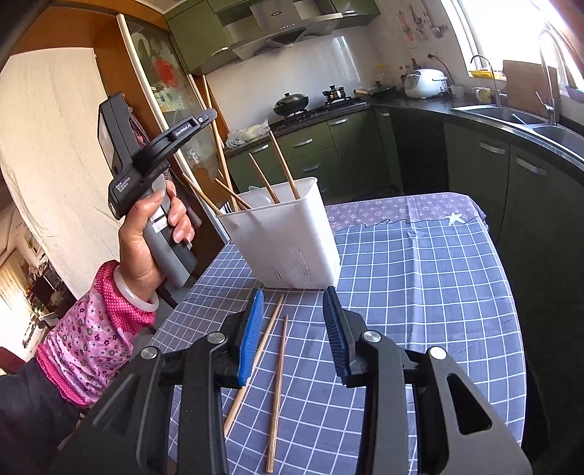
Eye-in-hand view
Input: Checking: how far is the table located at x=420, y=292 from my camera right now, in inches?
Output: 10.3 inches
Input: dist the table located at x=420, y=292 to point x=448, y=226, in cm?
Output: 15.7 centimetres
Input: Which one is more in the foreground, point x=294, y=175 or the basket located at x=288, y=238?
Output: The basket located at x=288, y=238
